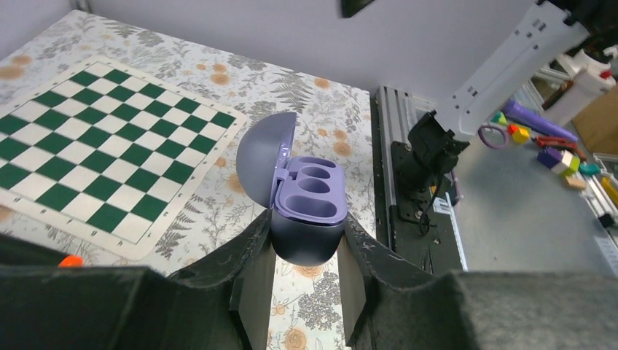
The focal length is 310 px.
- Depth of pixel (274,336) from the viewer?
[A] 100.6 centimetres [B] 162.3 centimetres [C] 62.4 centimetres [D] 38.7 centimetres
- [D] 38.7 centimetres
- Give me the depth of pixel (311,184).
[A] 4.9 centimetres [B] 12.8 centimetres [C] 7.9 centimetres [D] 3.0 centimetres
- [B] 12.8 centimetres
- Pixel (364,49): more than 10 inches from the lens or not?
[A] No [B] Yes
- [B] Yes
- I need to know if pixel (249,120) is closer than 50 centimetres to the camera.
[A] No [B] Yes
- [A] No
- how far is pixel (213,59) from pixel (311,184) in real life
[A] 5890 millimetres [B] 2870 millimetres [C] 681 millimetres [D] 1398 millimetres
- [C] 681 millimetres
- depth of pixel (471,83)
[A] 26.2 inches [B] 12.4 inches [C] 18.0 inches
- [C] 18.0 inches
